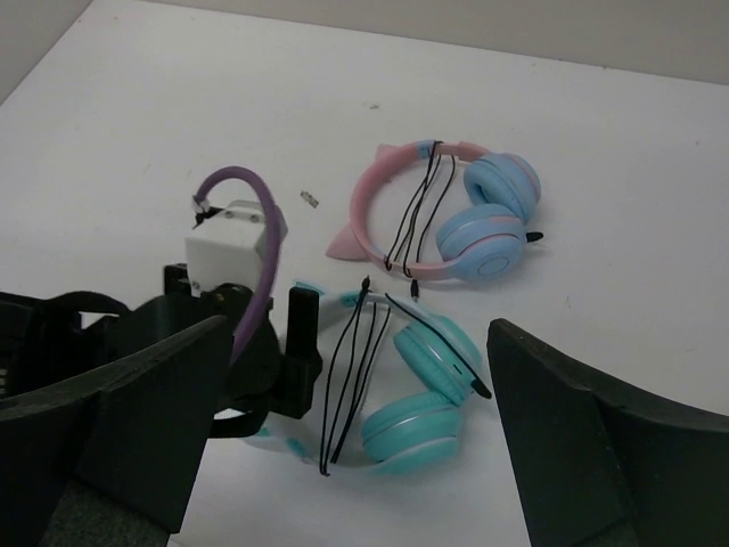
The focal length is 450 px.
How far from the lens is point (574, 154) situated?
55.1cm

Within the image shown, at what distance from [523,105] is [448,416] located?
428 millimetres

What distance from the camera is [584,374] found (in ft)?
0.310

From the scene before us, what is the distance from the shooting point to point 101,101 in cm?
66.9

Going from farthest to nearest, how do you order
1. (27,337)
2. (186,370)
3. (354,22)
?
(354,22) → (27,337) → (186,370)

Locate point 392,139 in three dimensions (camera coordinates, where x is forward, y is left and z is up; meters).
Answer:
(0.585, -0.023, 0.171)

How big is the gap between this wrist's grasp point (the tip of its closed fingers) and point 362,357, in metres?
0.319

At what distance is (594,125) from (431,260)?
0.938ft

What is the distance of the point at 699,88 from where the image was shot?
579mm

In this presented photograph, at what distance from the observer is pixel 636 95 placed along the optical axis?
0.583 m

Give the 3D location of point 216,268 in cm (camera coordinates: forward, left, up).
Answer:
(29.2, 10.3, 0.1)

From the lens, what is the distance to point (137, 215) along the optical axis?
1.868 ft

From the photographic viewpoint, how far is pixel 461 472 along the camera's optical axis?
0.408 metres

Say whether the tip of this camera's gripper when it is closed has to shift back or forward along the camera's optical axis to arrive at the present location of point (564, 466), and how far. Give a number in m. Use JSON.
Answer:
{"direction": "back", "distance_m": 0.060}

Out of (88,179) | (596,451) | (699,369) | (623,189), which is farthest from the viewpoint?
(88,179)

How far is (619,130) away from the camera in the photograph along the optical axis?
22.08 inches

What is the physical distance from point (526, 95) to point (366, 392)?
44.4 centimetres

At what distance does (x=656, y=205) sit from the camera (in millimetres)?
510

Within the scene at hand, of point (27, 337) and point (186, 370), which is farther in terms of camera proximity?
point (27, 337)

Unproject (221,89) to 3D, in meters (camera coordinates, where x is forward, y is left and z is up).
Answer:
(0.657, 0.227, 0.267)

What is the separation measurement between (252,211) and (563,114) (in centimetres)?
46.0

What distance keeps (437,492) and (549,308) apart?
215 millimetres

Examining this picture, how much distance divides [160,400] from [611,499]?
0.304 ft

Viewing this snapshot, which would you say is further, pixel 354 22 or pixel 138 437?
pixel 354 22

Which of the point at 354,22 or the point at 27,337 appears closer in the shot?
the point at 27,337

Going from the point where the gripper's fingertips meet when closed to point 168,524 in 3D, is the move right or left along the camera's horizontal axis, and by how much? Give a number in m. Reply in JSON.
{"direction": "left", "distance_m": 0.044}

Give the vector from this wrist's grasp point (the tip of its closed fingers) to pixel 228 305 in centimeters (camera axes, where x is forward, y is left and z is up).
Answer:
(7.6, 6.8, 0.1)
